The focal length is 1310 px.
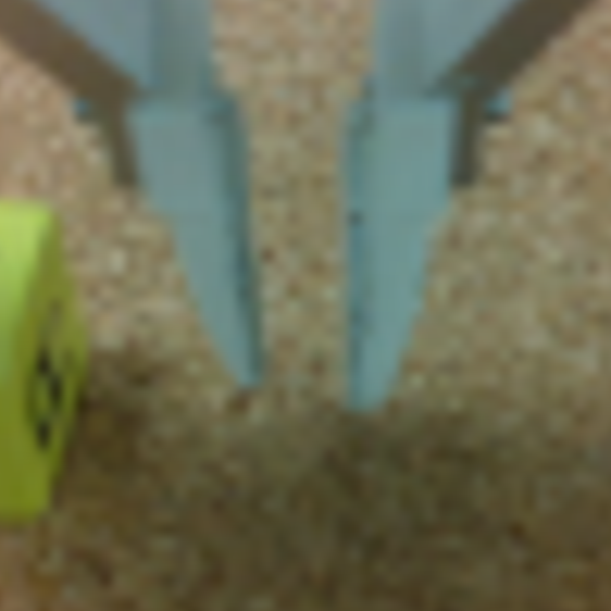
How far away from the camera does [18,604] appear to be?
7.48 inches

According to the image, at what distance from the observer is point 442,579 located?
0.625ft

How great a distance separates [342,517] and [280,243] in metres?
0.059

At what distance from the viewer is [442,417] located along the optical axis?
8.26 inches

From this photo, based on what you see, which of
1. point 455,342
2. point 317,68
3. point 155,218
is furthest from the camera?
point 317,68

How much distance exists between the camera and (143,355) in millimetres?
220

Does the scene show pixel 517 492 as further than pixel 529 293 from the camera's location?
No

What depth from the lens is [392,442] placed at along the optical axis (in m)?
0.207

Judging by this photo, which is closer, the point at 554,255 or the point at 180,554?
the point at 180,554

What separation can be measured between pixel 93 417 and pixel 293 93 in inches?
3.38

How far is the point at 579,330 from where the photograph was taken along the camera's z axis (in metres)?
0.221

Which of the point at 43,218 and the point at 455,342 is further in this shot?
the point at 455,342

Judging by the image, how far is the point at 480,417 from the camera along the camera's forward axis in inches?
8.25

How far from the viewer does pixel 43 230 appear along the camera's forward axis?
0.193m

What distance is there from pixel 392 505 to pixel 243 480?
0.024 metres

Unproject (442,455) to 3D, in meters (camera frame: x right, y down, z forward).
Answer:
(0.022, 0.024, 0.205)

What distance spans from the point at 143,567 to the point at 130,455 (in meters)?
0.020

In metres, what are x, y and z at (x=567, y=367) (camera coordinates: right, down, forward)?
(0.043, 0.010, 0.216)

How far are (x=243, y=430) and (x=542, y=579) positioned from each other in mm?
53

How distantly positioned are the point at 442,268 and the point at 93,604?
8.5 cm

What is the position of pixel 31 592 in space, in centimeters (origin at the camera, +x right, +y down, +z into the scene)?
(-4.0, 4.2, 19.1)

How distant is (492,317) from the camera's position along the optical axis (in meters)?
0.223

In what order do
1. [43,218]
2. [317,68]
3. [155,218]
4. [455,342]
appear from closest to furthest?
[43,218]
[455,342]
[155,218]
[317,68]
